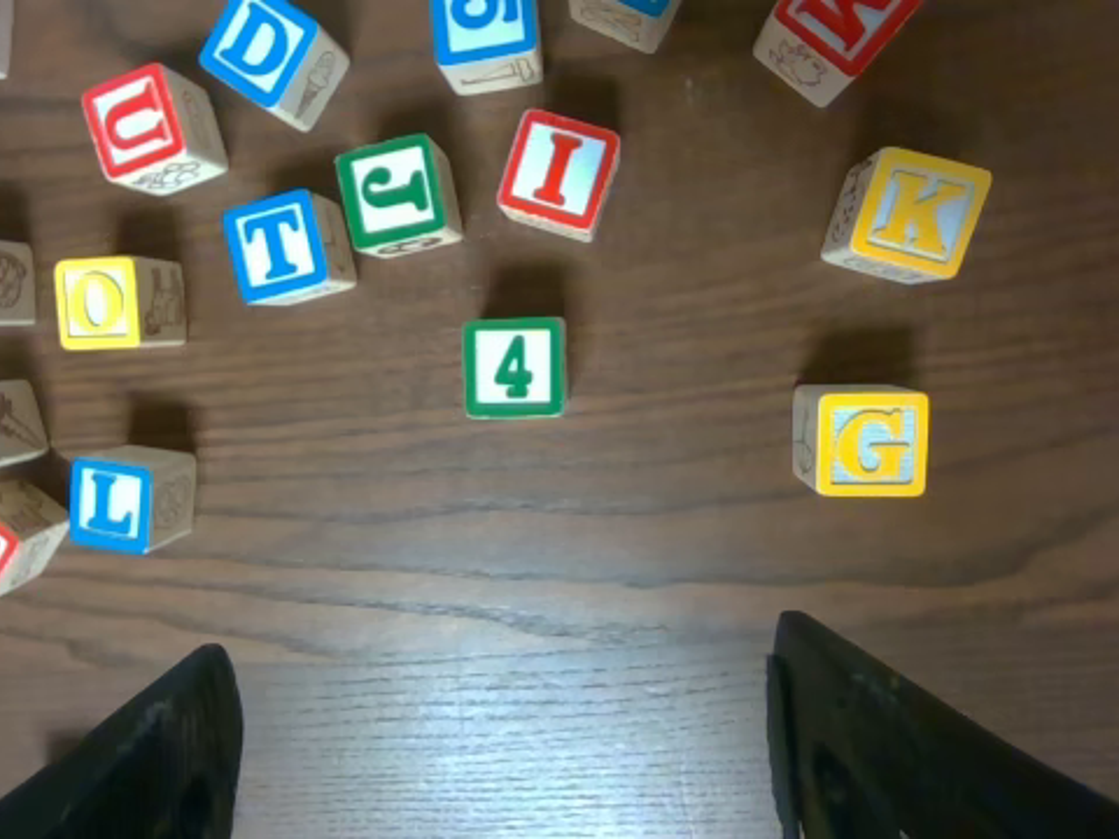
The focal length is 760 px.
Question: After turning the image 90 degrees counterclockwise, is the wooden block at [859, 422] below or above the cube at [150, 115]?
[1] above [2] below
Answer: 1

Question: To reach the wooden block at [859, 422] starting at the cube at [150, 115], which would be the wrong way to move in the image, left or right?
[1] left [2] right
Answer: 1

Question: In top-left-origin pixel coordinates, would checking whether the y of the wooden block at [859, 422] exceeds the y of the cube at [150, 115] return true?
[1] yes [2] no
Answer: 1

